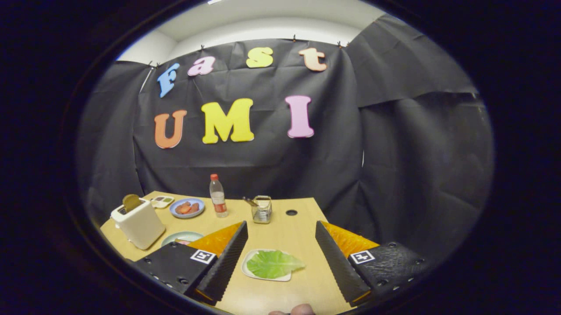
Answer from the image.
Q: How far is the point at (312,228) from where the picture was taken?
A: about 0.495 m
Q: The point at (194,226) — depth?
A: about 0.450 m
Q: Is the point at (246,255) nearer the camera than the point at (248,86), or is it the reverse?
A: the point at (246,255)
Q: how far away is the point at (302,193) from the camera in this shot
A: about 0.926 m
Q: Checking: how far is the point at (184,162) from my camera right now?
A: about 0.817 m
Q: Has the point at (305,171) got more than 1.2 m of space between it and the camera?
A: no
